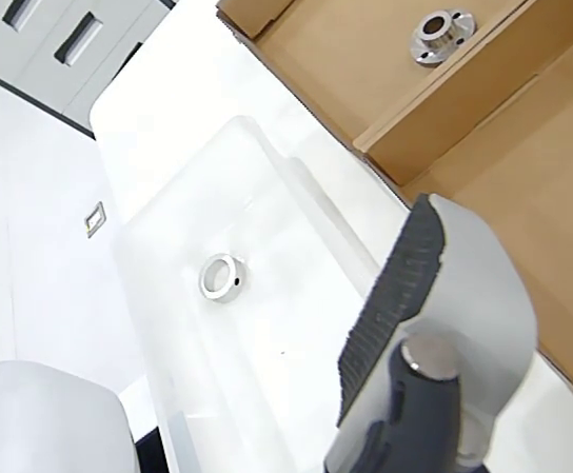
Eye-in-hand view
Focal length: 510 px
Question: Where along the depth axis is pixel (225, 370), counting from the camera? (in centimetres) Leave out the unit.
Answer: 49.5

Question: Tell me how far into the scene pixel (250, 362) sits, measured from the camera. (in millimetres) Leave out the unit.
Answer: 480

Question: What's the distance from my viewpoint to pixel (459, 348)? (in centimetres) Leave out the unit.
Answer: 8.5

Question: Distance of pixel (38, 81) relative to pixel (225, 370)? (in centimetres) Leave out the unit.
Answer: 90.9

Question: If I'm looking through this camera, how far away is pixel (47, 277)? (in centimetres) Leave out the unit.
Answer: 213.8

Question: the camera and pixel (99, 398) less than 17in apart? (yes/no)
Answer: No

